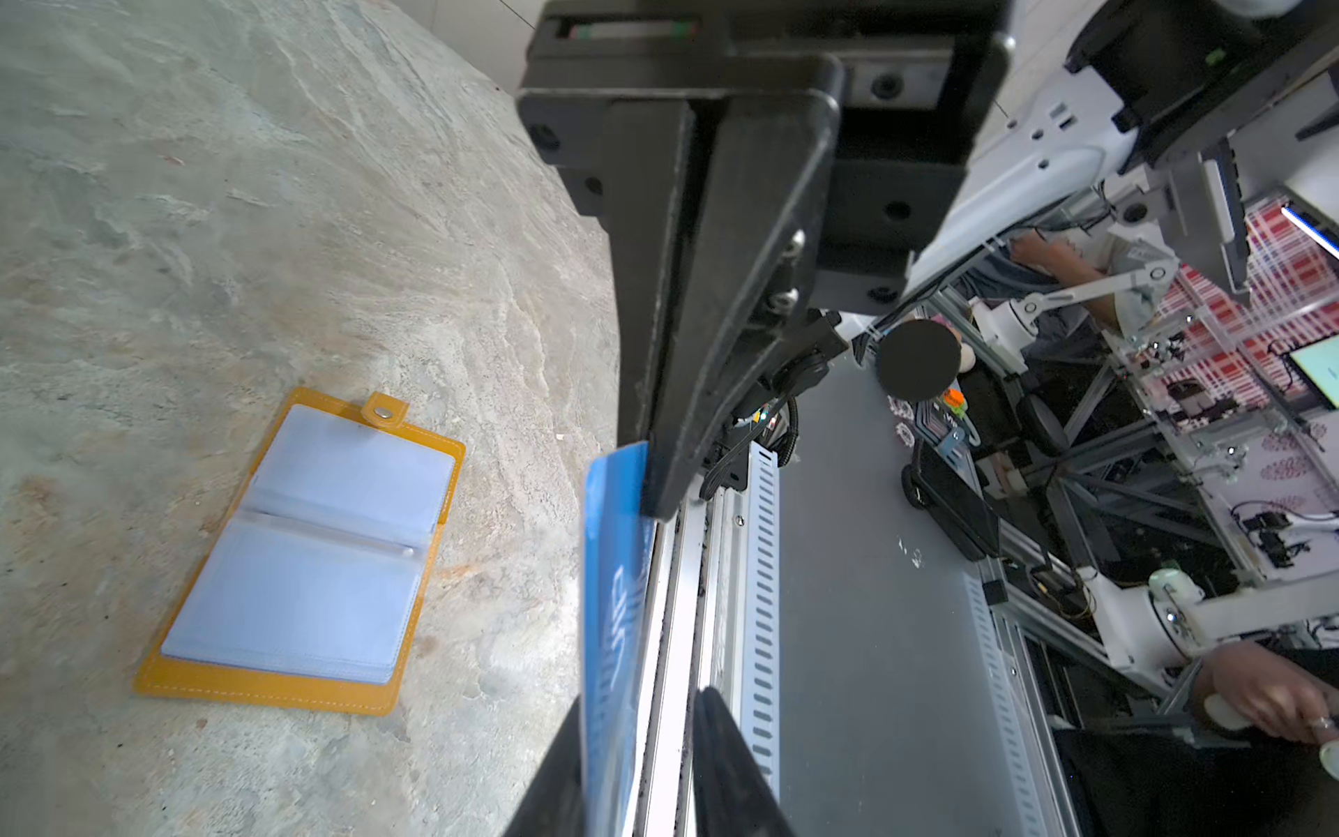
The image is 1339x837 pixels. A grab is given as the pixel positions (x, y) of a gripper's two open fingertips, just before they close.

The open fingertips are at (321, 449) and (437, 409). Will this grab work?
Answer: Yes

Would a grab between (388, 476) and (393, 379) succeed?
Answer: Yes

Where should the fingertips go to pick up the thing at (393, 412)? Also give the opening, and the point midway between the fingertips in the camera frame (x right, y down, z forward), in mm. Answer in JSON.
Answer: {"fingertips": [[344, 412], [416, 437]], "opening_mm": 43, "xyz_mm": [-170, -12, 302]}

